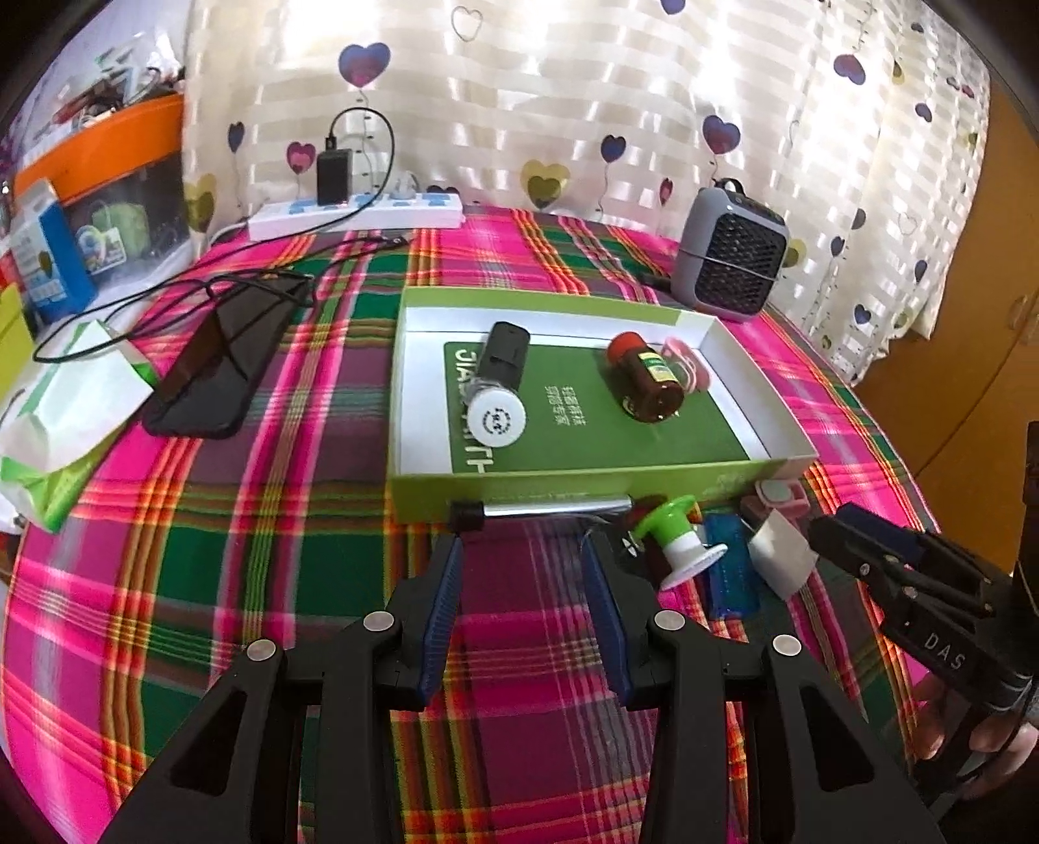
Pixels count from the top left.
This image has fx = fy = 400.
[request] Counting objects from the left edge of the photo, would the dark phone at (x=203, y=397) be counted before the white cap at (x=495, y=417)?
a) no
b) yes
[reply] b)
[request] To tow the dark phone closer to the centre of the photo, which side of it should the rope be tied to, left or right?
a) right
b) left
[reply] a)
